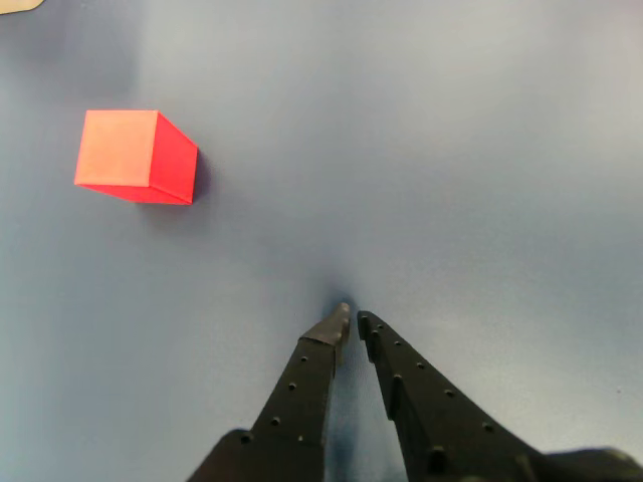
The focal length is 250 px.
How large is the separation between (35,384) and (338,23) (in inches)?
12.07

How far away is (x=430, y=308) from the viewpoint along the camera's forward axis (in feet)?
0.470

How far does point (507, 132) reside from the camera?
0.152 m

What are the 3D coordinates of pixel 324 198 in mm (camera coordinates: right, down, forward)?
(6, -26, 153)

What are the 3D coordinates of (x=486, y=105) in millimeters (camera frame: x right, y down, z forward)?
(108, -85, 154)

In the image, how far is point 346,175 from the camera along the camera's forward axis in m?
0.154

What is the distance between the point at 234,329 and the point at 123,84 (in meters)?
0.182

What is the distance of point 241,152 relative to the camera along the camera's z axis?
0.519 ft

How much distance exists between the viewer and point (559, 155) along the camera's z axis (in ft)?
0.486

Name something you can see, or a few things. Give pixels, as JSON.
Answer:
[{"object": "red cube", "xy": [135, 156]}]

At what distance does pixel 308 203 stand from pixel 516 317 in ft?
0.448

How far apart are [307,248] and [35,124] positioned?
0.212 meters

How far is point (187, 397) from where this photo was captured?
145 millimetres

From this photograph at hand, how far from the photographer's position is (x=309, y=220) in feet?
0.498

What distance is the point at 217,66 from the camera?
0.165 metres
